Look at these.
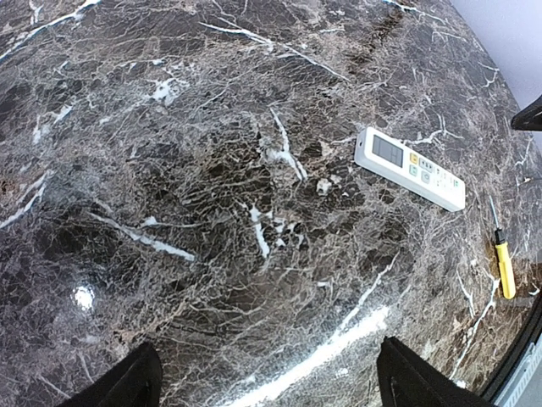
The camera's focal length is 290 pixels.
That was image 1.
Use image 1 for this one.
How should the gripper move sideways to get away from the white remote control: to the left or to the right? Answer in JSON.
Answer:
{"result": "left"}
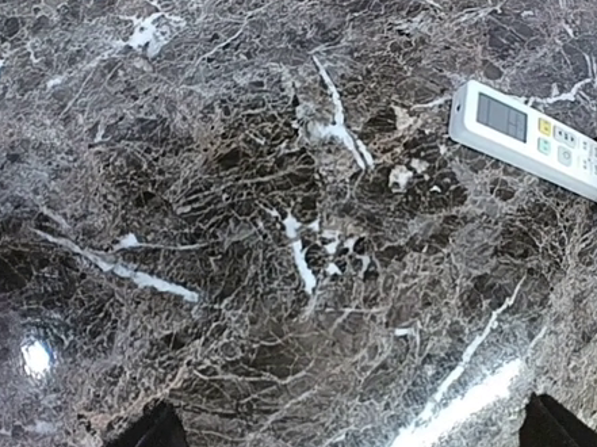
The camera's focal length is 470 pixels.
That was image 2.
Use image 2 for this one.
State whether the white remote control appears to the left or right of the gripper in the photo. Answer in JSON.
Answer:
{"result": "right"}
